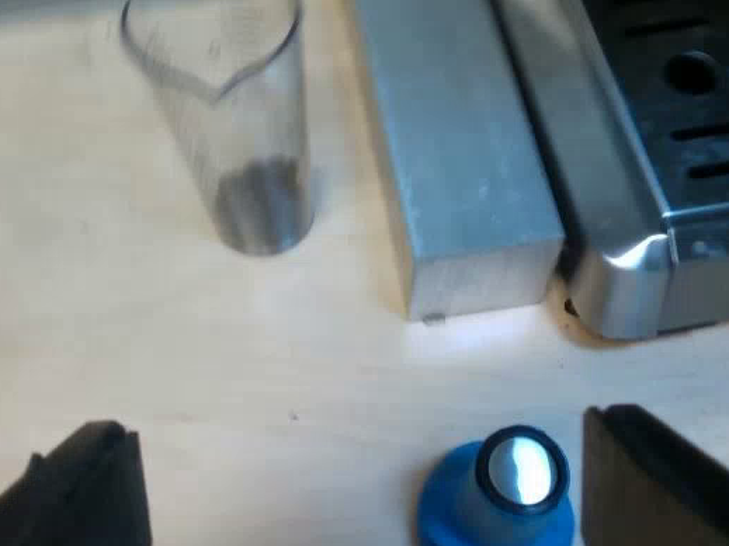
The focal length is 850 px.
Operator: Looking at this photo, what's the depth of pixel 586,136?
Robot: About 292 mm
Operator: Guess how far the table at 52,326 is from the lens.
Robot: About 317 mm
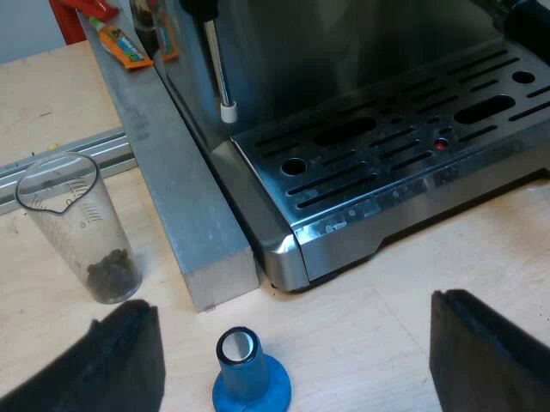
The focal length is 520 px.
Operator: Looking at this photo, what's the depth of the pale wooden tabletop at 387,300?
Robot: About 380 mm
Operator: Guess how far the stainless-steel espresso machine at 344,43 is from the lens.
Robot: About 425 mm
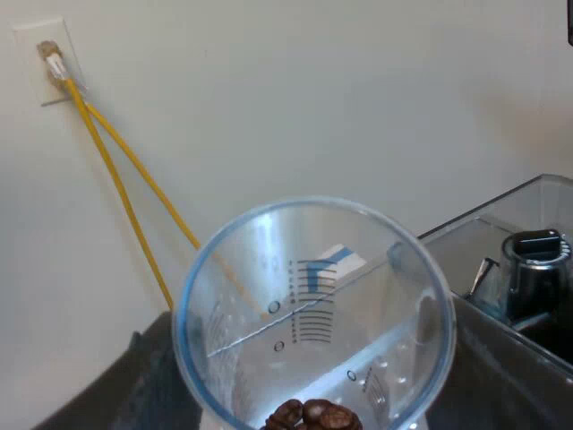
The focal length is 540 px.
Operator: Looking at this photo, what's the depth of pixel 426,337?
Robot: About 108 mm
Operator: Guess how far pixel 428,47 is from the lens.
Robot: About 1081 mm
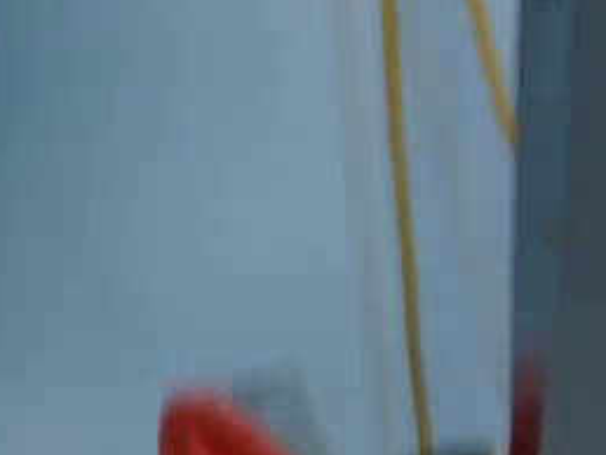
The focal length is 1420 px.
Operator: Looking at this photo, what's the depth of pixel 179,160?
Robot: About 1055 mm
Operator: Guess how far pixel 243,97 is from the lens.
Robot: About 1045 mm
